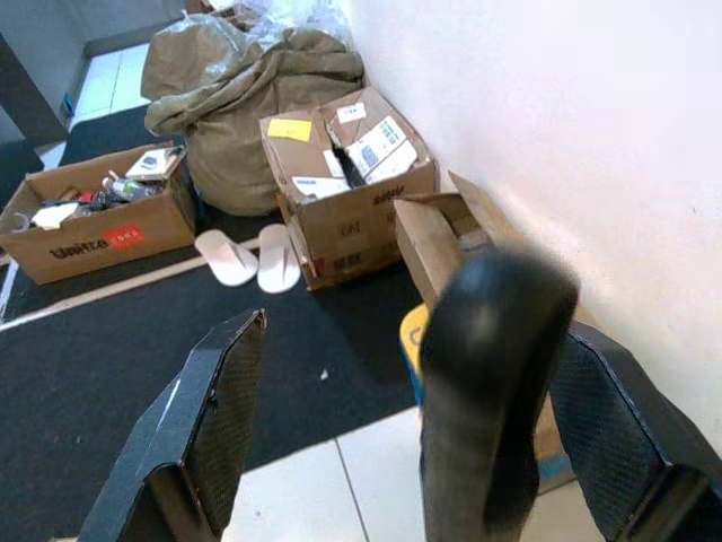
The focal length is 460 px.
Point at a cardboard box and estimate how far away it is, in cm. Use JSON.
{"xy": [342, 232], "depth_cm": 88.6}
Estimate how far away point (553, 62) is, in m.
0.488
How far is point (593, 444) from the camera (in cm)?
8.2
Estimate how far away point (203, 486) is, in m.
0.071
